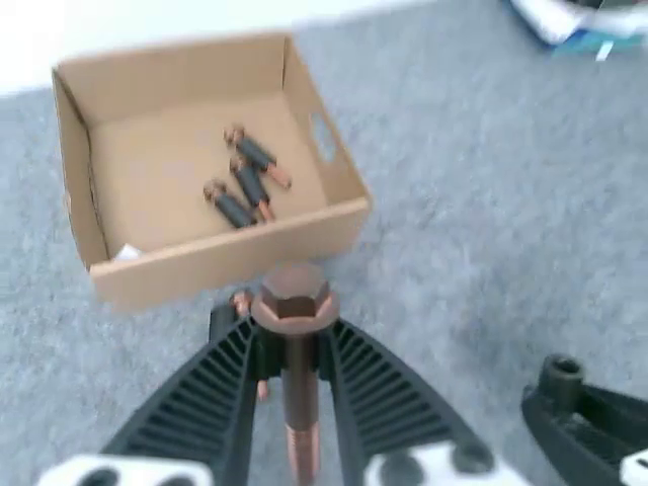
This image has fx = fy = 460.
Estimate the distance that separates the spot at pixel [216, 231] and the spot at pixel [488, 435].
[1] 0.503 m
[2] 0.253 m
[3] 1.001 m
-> 2
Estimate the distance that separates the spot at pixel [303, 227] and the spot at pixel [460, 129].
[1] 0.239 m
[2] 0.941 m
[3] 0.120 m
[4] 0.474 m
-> 1
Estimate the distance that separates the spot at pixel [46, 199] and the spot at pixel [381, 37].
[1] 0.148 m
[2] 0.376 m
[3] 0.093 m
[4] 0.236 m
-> 2
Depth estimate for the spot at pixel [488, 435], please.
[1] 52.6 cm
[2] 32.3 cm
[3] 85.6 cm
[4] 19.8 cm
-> 2
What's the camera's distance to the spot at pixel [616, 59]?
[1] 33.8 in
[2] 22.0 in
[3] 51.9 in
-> 2
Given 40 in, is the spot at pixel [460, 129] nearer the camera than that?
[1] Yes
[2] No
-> 1
